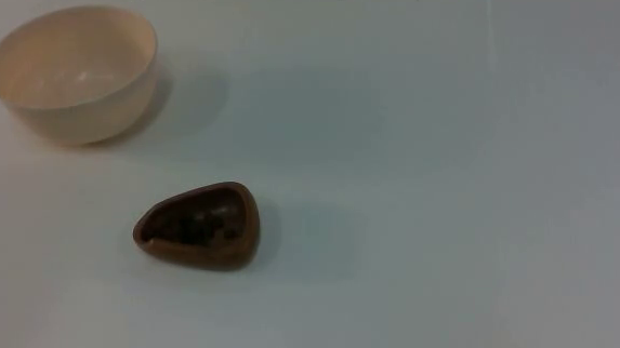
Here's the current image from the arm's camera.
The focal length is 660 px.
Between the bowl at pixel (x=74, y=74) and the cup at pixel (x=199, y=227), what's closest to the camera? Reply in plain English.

Should be the cup.

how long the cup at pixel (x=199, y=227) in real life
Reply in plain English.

94 mm or so.

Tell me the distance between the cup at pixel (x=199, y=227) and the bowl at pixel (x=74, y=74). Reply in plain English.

They're about 235 mm apart.

